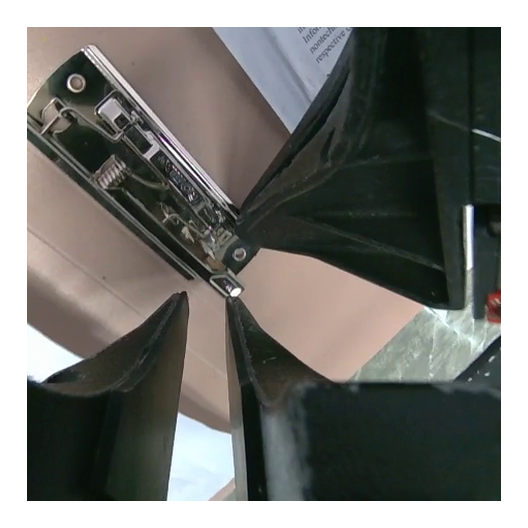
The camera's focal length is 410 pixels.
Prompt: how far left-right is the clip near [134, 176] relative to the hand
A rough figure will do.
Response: 25 mm to the left.

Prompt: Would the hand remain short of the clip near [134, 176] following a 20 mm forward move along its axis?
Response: Yep.

